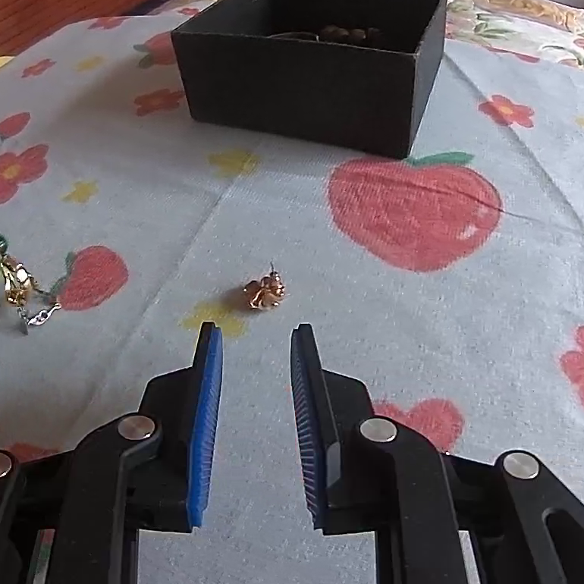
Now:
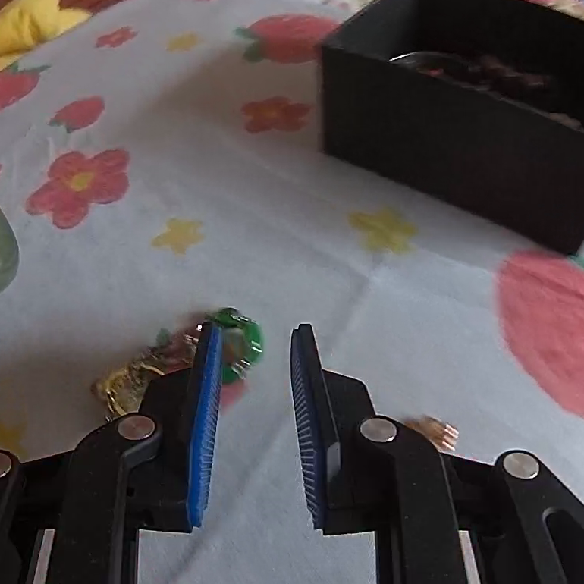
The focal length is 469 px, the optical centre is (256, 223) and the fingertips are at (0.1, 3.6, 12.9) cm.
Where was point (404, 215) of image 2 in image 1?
[254, 150]
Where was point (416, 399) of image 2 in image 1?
[258, 271]
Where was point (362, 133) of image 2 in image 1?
[212, 94]
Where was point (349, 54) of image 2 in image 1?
[190, 35]
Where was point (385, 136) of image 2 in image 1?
[231, 93]
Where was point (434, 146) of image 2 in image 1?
[267, 91]
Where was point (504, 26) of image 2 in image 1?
out of view
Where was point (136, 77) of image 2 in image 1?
[54, 94]
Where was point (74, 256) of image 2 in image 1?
[6, 220]
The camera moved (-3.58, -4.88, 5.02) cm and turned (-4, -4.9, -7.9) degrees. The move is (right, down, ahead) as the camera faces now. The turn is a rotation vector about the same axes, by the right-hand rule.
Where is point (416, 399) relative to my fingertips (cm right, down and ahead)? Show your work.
Same point in image 1: (258, 271)
Lens distortion: too large to triangulate
Depth by eye ≈ 13.4 cm
Right of the camera ≈ 5.0 cm
Down from the camera ≈ 5.5 cm
Offset = (right, down, depth) - fingertips = (5.0, 5.5, 13.4) - (0.1, 3.6, 12.9) = (4.9, 1.9, 0.5) cm
Between the fingers? no
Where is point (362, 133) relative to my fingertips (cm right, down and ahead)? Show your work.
Same point in image 1: (212, 94)
Lens distortion: small
Corrected for the turn = (212, 94) rotated by (4, 4.9, 7.9) degrees = (272, 56)
Shift in x = 272 - 362 = -90 px
Pixels from centre = 272 - 256 = 16 px
Depth = (focal length · move right - pixels from centre · move ahead) / shift = (469 · (-3.58) - 16 · 5.02) / (-90) = (-1679.02 - 80.32) / (-90) = -1759.34 / (-90) = 19.5 cm
Right of the camera ≈ 4.5 cm
Down from the camera ≈ -3.9 cm
Offset = (right, down, depth) - fingertips = (4.5, -3.9, 19.5) - (0.1, 3.6, 12.9) = (4.4, -7.5, 6.6) cm
Between the fingers? no
